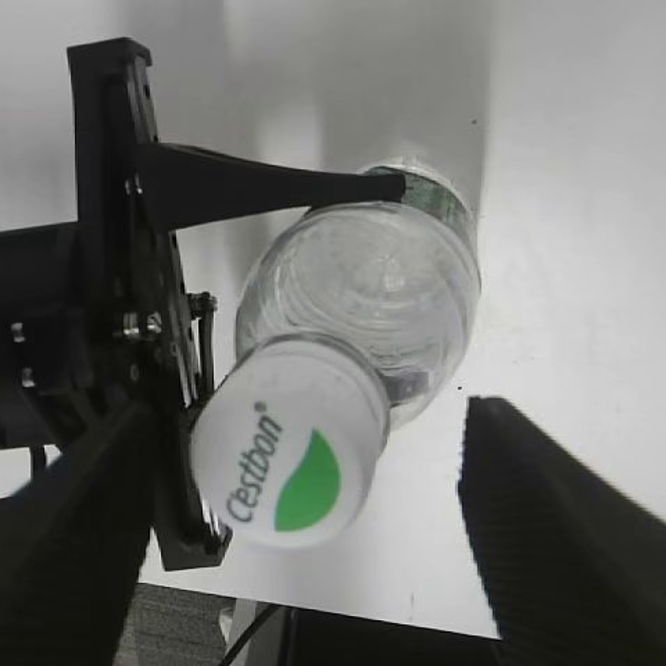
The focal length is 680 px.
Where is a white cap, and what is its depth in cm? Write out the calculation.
Position in the image: (289, 437)
Edges: (254, 538), (323, 336)
Apparent size = sqrt((323 - 254)^2 + (538 - 336)^2) = 213 px
True size: about 3.9 cm
Distance = focal length * true size / apparent size = 680 * 3.9 / 213 = 12.5 cm
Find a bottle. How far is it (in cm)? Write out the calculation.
Position in the image: (354, 322)
Edges: (244, 289), (422, 410)
Apparent size = sqrt((422 - 244)^2 + (410 - 289)^2) = 215 px
True size: about 5.4 cm
Distance = focal length * true size / apparent size = 680 * 5.4 / 215 = 17.1 cm
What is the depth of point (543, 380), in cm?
28.7
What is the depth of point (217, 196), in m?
0.187
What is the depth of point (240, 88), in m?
0.277
